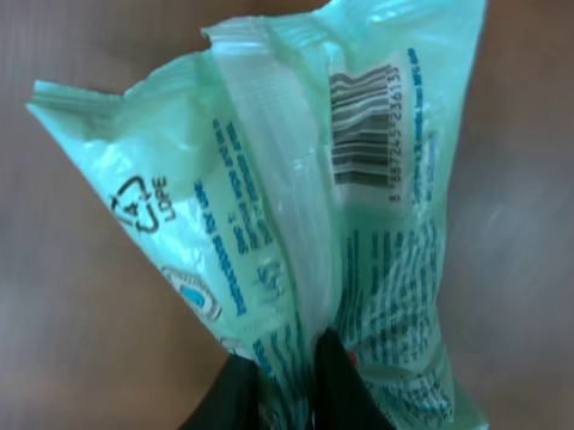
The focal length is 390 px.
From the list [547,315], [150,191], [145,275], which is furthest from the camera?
[547,315]

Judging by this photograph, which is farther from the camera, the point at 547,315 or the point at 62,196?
the point at 547,315

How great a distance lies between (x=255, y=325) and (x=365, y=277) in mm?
34

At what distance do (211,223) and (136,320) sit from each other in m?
0.050

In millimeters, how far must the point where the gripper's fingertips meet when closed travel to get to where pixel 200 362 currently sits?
35

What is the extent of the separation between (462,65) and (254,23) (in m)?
0.052

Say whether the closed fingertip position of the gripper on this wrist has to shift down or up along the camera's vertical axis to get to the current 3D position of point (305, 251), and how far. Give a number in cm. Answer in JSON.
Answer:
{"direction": "up", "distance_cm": 2.6}

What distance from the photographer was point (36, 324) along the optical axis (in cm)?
10.3

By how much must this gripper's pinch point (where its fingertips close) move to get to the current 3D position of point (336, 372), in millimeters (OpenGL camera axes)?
(9, 5, 23)

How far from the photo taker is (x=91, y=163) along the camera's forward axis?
7.8 cm

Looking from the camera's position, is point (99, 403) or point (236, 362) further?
point (99, 403)

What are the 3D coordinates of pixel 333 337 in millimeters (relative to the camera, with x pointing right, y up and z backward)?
(10, -28, -87)

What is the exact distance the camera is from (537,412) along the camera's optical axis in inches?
6.15

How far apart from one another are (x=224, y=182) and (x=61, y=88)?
1.76 inches

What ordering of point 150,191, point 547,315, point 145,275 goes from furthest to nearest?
1. point 547,315
2. point 145,275
3. point 150,191

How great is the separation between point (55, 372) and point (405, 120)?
116 millimetres

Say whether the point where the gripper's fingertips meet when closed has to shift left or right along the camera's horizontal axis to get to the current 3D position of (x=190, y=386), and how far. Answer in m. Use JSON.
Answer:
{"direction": "left", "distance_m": 0.030}

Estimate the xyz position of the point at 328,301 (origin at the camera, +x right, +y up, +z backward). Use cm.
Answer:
(0.9, -2.0, -8.8)

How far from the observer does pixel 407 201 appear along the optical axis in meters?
0.097

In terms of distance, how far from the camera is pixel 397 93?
3.58 inches

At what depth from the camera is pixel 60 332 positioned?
105mm

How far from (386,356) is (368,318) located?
0.013 m

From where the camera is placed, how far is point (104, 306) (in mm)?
105

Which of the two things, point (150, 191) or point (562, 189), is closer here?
point (150, 191)

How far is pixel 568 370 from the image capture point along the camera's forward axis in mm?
152

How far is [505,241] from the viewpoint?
12.5 cm

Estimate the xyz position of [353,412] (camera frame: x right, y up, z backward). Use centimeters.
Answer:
(1.0, -3.0, -5.9)
